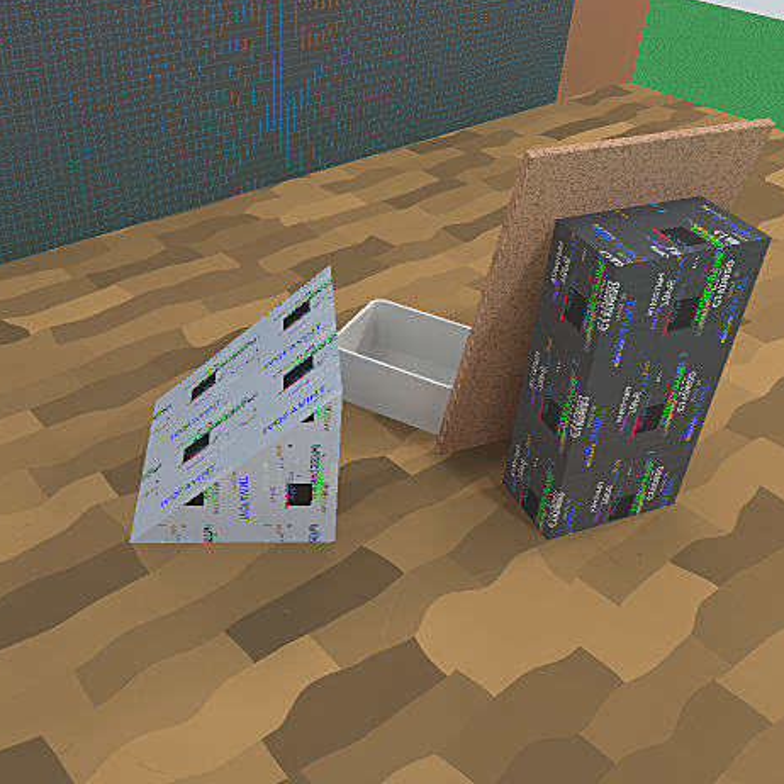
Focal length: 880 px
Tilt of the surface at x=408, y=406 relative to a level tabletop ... 90 degrees
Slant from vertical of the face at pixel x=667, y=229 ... 90 degrees
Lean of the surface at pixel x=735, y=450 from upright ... 90 degrees
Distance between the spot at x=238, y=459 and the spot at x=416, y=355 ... 19.4 centimetres
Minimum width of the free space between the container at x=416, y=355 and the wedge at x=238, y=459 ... 0.7 centimetres
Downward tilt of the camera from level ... 37 degrees
